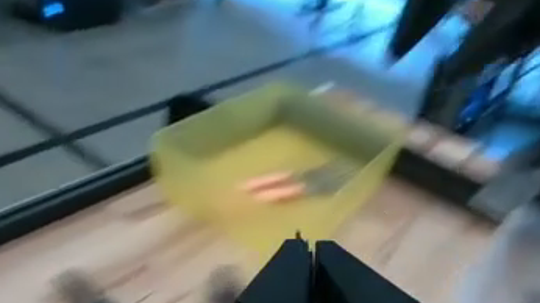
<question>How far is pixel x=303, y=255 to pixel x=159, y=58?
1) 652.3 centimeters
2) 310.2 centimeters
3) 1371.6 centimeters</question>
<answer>2</answer>
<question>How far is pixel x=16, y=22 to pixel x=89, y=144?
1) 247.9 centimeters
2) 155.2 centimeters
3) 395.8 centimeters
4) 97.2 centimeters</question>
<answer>2</answer>
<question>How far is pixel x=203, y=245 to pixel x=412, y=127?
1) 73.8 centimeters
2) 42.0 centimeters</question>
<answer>2</answer>
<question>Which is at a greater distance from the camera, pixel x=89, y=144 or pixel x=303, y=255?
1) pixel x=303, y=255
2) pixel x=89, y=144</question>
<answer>2</answer>
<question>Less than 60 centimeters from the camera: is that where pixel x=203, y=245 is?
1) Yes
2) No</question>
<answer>1</answer>
